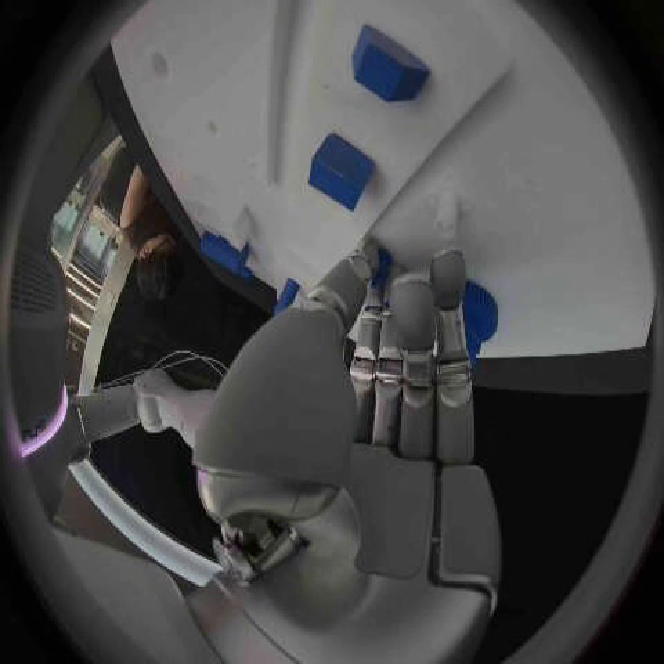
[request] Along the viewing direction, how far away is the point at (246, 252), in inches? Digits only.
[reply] 8.7
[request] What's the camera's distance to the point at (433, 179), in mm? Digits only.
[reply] 63
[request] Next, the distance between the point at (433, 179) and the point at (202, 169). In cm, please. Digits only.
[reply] 16.2
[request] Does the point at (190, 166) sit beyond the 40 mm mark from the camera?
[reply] yes
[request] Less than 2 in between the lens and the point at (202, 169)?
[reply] no
